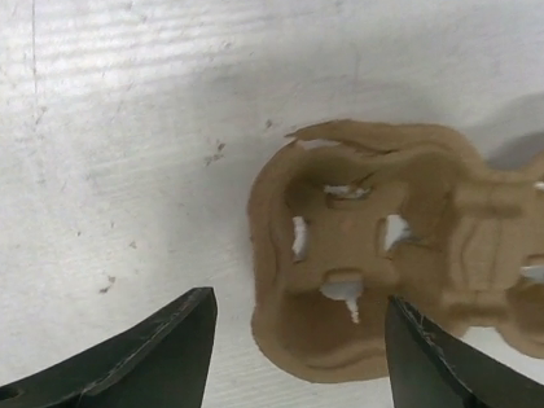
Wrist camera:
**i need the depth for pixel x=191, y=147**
I'd estimate 9.0 in.

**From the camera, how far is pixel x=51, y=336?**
Pixel x=51, y=336 sits about 9.5 in away.

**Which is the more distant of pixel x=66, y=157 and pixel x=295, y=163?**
Pixel x=66, y=157 lies farther out.

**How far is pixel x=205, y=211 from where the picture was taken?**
The camera is 9.2 in from pixel x=205, y=211.

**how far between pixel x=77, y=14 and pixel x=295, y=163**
I'd say 4.2 in.

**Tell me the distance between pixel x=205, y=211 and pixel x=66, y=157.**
Just about 2.4 in.

